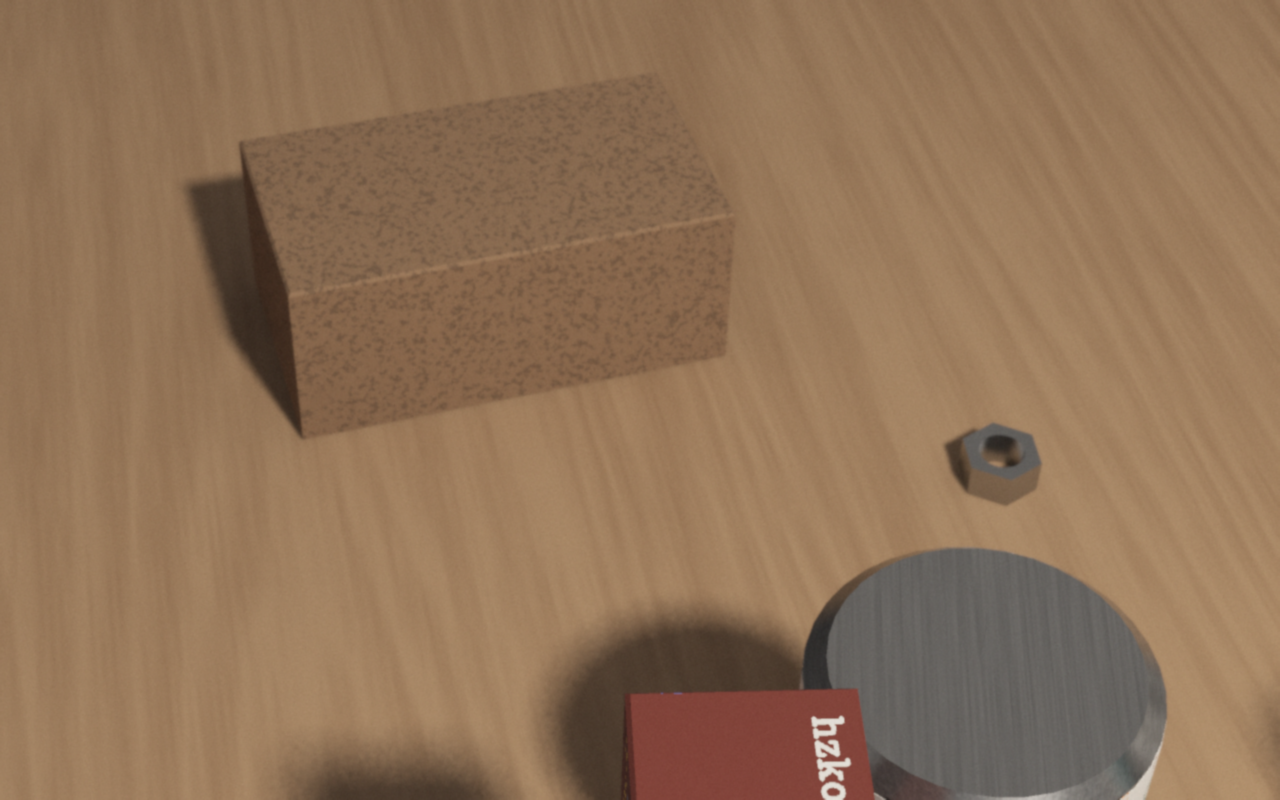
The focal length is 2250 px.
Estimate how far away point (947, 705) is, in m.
0.399
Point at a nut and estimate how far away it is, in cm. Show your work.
Pixel: (1003, 451)
Edge pixels: (960, 452), (1038, 476)
Apparent span = sqrt((1038 - 960)**2 + (476 - 452)**2) = 82 px
Actual span ~ 2.2 cm
Depth = focal length * actual span / apparent span = 2250 * 2.2 / 82 = 60.4 cm
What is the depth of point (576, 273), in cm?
60.5
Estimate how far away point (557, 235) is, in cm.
60.0
